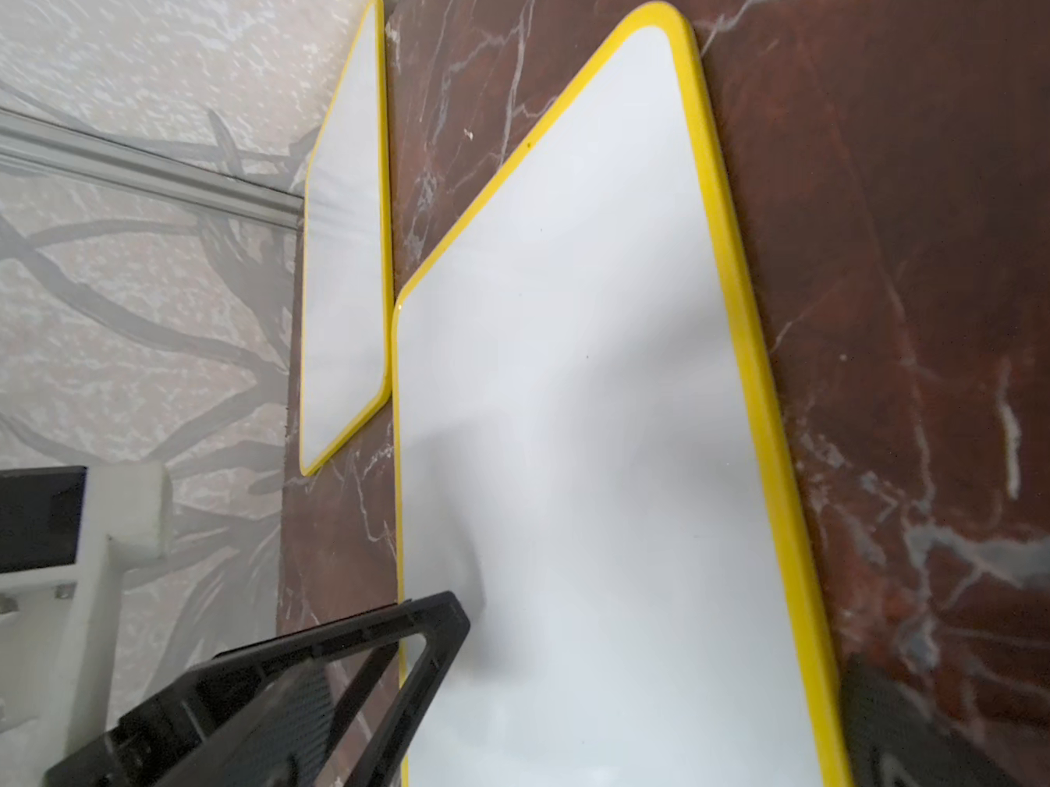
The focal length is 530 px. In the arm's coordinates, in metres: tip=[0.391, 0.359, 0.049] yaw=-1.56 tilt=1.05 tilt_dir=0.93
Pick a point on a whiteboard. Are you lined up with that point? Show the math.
Whiteboard: pixel (345, 246)
Going straight down, the gripper lands at: (719, 644)
Gap right in the image: about -0.328 m
Gap up in the image: about 0.174 m
Image right, in the arm's axes = (cos(yaw), sin(yaw)) = (cos(-1.56), sin(-1.56)) = (0.011, -1.000)
Image up, in the arm's axes = (-sin(yaw), cos(yaw)) = (1.000, 0.011)
Move = gap right * image right + gap up * image up = -0.328 * (0.011, -1.000) + 0.174 * (1.000, 0.011) = (0.170, 0.330) m
New position = tip + move = (0.391, 0.359) + (0.170, 0.330) = (0.561, 0.689) m
Distance to move = sqrt(0.170^2 + 0.330^2) = 0.371 m
Lined up (within 0.02 m)? 0.371 >= 0.02, so no
